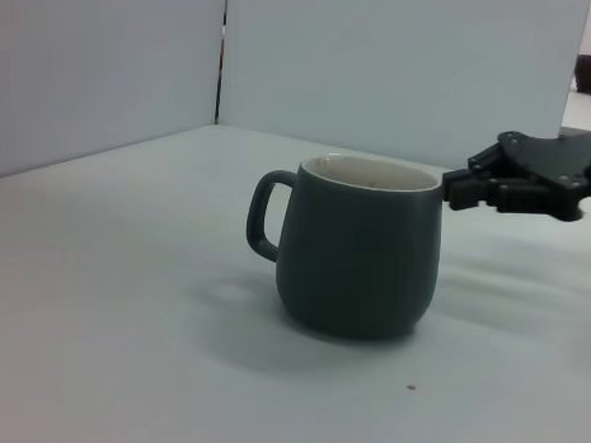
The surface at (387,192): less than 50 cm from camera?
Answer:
yep
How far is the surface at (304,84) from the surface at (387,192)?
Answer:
roughly 516 mm
